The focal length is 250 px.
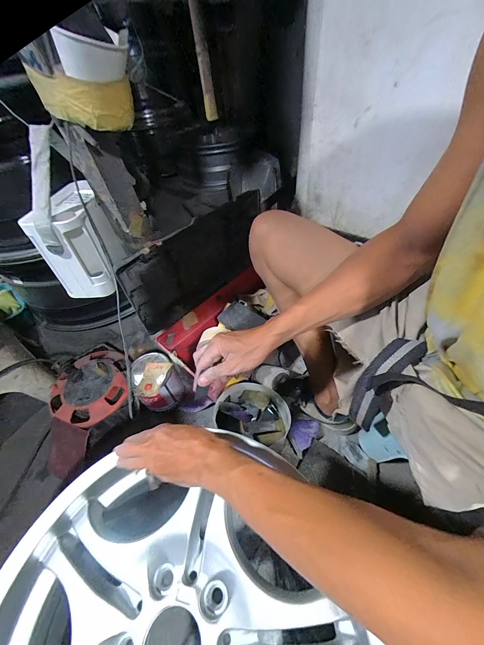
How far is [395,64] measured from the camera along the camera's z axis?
0.339 meters

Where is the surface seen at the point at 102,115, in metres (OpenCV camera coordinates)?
(-0.183, -0.273, 0.334)

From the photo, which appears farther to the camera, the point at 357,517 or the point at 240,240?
the point at 240,240

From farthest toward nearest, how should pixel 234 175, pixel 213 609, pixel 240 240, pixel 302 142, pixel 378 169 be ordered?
1. pixel 234 175
2. pixel 240 240
3. pixel 302 142
4. pixel 378 169
5. pixel 213 609

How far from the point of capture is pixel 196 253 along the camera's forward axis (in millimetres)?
600

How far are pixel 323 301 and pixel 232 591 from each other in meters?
0.378

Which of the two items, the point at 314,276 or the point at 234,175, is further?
the point at 234,175

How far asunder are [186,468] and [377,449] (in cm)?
40.3

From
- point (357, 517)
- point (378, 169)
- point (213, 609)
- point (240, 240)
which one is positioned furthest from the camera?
point (240, 240)

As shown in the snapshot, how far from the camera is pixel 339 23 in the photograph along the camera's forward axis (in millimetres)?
339

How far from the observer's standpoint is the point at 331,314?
1.237 ft

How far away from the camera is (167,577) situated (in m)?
0.342

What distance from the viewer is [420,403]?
29.0 centimetres

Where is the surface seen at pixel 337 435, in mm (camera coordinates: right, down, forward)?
(220, 261, 588)

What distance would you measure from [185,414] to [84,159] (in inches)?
21.70

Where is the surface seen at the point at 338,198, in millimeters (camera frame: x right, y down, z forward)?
(196, -254, 518)

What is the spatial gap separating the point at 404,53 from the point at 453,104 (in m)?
0.091

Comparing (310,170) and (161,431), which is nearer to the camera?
(161,431)

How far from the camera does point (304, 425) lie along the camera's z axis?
0.603 meters

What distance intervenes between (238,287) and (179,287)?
0.636 ft

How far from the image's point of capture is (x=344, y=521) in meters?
0.185

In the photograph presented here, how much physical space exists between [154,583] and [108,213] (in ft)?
1.876

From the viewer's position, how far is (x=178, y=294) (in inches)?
24.54
